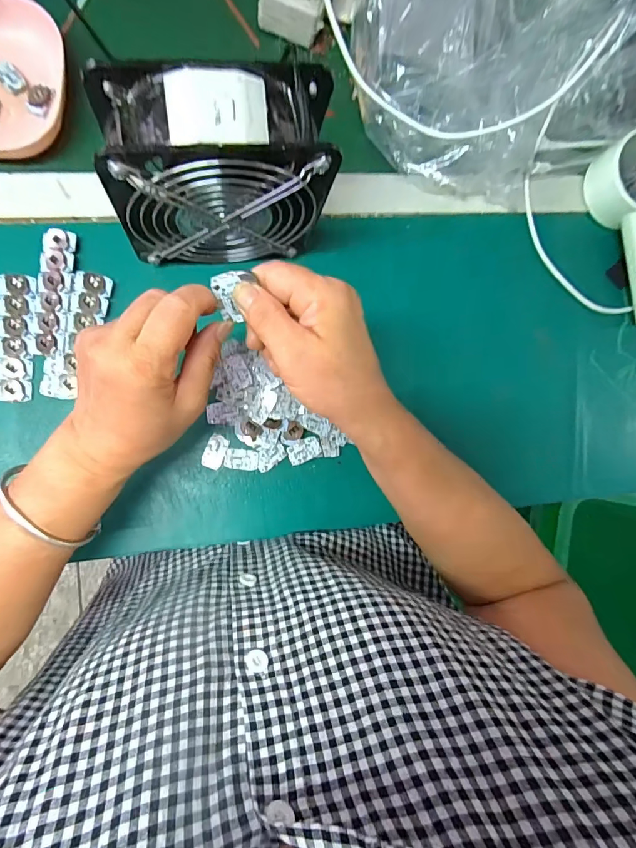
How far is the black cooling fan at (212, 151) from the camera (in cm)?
30.9
